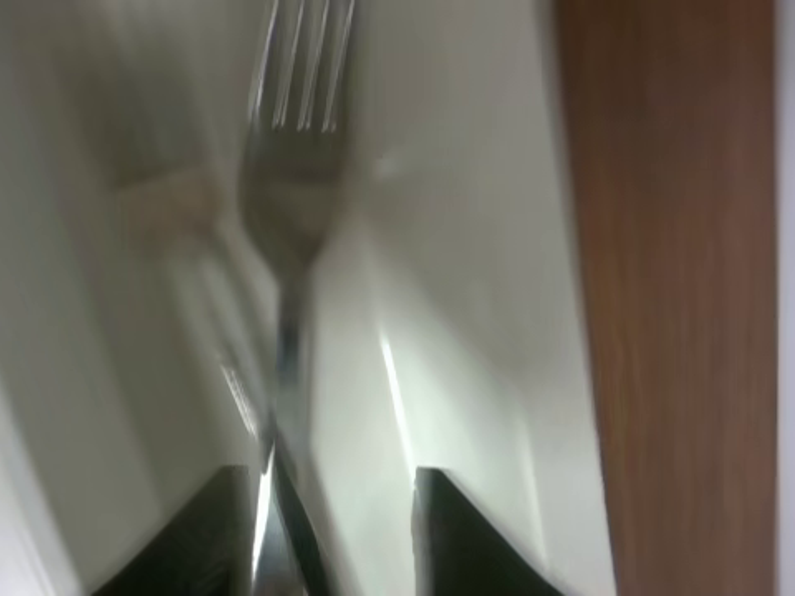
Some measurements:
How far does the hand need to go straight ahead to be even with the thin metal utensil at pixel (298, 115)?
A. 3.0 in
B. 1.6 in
A. 3.0 in
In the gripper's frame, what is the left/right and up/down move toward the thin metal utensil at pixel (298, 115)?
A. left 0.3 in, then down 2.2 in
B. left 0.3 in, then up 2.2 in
B. left 0.3 in, then up 2.2 in
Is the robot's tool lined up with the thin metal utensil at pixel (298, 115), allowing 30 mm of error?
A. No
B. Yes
A. No
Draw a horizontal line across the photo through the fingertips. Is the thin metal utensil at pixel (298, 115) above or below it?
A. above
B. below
A. above
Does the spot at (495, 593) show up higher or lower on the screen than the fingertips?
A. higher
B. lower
B. lower
